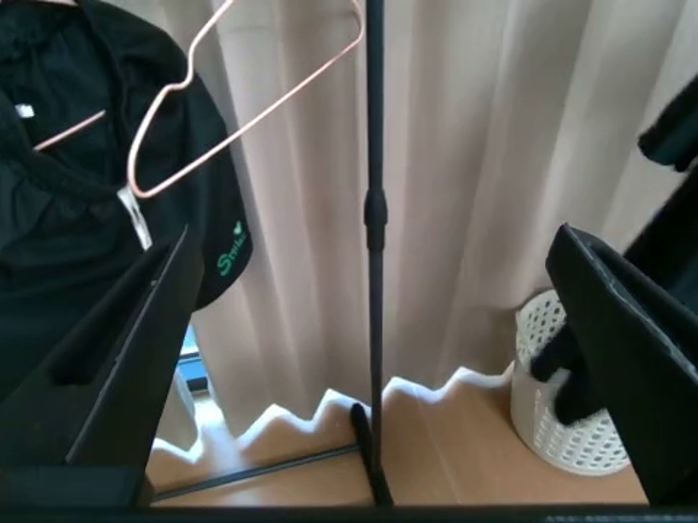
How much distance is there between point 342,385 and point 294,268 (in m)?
0.486

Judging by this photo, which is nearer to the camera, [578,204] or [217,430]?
[578,204]

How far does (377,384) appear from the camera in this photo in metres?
0.931

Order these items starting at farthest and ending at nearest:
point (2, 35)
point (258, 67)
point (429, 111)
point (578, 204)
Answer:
point (578, 204)
point (429, 111)
point (258, 67)
point (2, 35)

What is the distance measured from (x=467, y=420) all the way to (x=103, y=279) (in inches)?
41.95

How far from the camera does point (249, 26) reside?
2.193ft

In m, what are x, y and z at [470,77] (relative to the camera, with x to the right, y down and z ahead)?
(0.201, -0.306, 0.795)

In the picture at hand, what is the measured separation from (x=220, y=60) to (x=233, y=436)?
0.959 m

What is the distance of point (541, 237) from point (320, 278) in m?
0.497

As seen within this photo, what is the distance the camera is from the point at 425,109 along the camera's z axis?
2.828 ft

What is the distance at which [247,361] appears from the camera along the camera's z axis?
114.6 centimetres

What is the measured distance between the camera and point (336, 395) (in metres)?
1.366

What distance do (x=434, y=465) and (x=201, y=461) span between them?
1.987ft

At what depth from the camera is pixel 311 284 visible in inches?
41.45

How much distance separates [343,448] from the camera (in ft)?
4.120

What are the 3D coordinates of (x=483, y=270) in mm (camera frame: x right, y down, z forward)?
(325, 22, 1166)

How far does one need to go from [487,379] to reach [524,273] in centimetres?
42.7

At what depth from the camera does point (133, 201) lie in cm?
53.6

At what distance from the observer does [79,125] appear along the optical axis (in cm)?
53.3

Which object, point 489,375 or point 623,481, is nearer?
point 623,481

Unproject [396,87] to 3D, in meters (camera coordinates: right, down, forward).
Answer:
(0.081, -0.303, 0.832)

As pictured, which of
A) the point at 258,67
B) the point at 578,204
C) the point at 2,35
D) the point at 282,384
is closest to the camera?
the point at 2,35

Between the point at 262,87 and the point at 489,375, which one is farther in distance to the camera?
the point at 489,375
